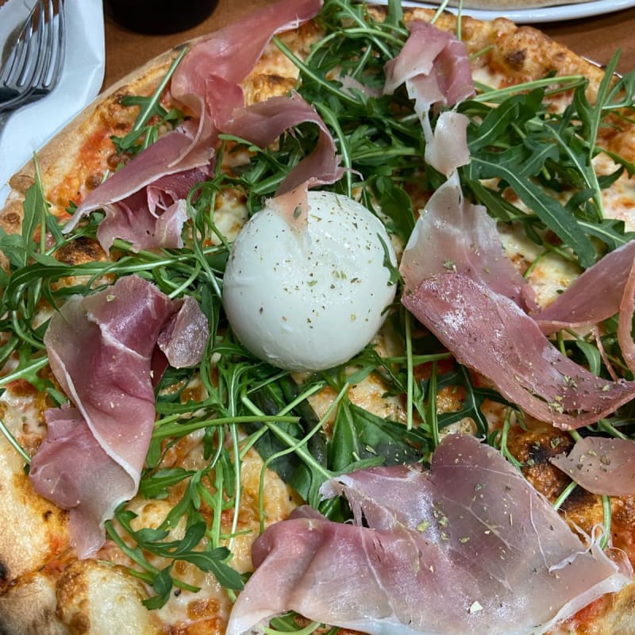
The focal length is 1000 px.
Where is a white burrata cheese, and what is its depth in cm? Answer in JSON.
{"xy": [309, 283], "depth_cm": 44.8}
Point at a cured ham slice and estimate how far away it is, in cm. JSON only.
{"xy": [101, 402], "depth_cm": 44.7}
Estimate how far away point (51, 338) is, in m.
0.454
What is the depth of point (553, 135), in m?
0.521
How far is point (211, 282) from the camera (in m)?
0.481
